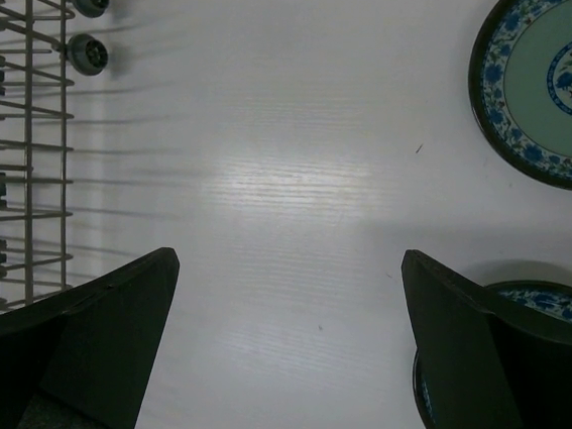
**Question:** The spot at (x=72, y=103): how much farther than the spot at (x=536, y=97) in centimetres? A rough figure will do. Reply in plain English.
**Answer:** The difference in camera distance, the spot at (x=72, y=103) minus the spot at (x=536, y=97), is 16 centimeters.

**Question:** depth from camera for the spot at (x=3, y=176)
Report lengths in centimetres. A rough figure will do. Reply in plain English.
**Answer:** In this image, the depth of the spot at (x=3, y=176) is roughly 42 centimeters.

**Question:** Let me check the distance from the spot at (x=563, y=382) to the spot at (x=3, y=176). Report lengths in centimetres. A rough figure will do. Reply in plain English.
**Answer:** The Euclidean distance from the spot at (x=563, y=382) to the spot at (x=3, y=176) measures 50 centimeters.

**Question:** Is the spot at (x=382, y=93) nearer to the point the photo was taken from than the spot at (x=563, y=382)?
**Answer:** no

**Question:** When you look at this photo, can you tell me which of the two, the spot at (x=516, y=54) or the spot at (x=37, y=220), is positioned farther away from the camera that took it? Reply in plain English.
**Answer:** Checking the spot at (x=516, y=54) against the spot at (x=37, y=220), the farther from the camera turns out to be the spot at (x=37, y=220).

